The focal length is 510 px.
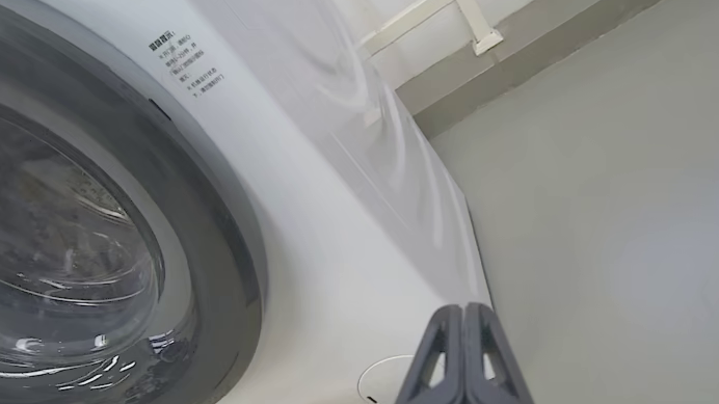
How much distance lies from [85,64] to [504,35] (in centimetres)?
103.4

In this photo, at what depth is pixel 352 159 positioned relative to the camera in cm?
46.8

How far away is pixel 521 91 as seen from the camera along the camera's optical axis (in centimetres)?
113.5

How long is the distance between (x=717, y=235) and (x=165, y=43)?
1.892ft

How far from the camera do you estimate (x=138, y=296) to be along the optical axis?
52.4 cm

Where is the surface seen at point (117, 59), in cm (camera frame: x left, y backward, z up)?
(15.9, -38.1, 9.5)

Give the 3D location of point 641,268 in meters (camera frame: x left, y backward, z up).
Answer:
(-0.335, -0.571, -0.078)

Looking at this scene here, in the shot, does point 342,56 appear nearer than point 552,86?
Yes

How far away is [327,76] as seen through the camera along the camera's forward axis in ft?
1.68

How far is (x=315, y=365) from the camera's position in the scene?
55.5cm

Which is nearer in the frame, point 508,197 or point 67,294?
point 67,294

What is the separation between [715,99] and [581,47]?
44.9cm

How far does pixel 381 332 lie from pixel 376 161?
0.17 meters

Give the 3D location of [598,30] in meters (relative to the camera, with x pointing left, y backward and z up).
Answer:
(-0.531, -1.106, 0.385)

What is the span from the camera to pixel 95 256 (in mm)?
516

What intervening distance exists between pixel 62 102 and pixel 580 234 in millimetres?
595

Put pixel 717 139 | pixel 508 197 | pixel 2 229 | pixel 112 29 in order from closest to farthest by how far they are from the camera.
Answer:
pixel 112 29 → pixel 2 229 → pixel 717 139 → pixel 508 197

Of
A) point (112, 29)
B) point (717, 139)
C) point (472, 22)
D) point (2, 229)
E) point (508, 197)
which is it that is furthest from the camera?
point (472, 22)

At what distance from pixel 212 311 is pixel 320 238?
112mm

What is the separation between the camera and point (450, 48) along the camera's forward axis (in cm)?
124.6

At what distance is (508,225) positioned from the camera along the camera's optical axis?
2.632ft

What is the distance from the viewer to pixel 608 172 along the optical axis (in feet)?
2.44

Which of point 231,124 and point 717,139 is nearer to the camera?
point 231,124
